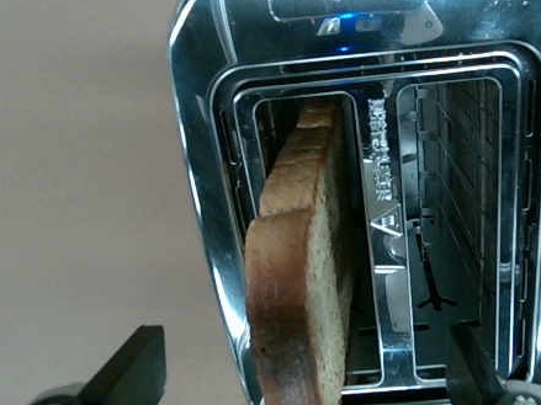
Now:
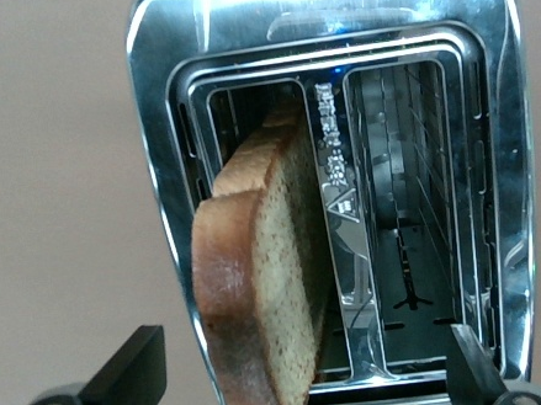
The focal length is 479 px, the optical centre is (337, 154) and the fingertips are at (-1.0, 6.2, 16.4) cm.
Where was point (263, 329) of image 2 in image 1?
[312, 351]
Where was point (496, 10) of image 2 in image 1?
out of view
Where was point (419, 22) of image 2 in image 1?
[482, 40]
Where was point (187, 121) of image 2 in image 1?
[229, 128]
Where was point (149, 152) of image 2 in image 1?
[189, 159]
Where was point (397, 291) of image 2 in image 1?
[420, 290]
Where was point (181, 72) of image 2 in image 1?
[227, 79]
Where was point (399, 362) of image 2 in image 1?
[428, 366]
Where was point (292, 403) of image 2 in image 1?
out of view
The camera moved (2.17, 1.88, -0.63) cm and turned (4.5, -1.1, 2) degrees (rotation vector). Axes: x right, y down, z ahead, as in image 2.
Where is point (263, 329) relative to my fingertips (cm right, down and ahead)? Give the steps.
In image 1: (312, 351)
Lens distortion: small
With the camera's turn undone = (312, 351) rotated by (-4.5, 1.1, -2) degrees = (328, 397)
Shift in y = 397 - 329 = 68 px
Pixels from centre = 397 - 154 = 243 px
Depth = (focal length * move down - pixels from centre * move ahead) / shift = (479 * 1.88 - 243 * (-0.63)) / 68 = (900.52 - (-153.09)) / 68 = 1053.61 / 68 = 15.5 cm
Right of the camera = (x - centre x) * depth / focal length = (263 - 337) * 15.5 / 479 = -2.4 cm
Down from the camera = (y - centre y) * depth / focal length = (329 - 154) * 15.5 / 479 = 5.7 cm
Offset = (right, down, depth) - fingertips = (-2.4, 5.7, 15.5) - (-1.0, 6.2, 16.4) = (-1.4, -0.5, -0.9) cm
Is that point where the fingertips would close? yes
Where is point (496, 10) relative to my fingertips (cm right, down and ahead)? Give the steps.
In image 1: out of view, so can't triangulate
Estimated depth ~ 16.7 cm
Right of the camera = (x - centre x) * depth / focal length = (496 - 337) * 16.7 / 479 = 5.5 cm
Down from the camera = (y - centre y) * depth / focal length = (10 - 154) * 16.7 / 479 = -5.0 cm
Offset = (right, down, depth) - fingertips = (5.5, -5.0, 16.7) - (-1.0, 6.2, 16.4) = (6.5, -11.2, 0.3) cm
Is that point where the fingertips would close? no
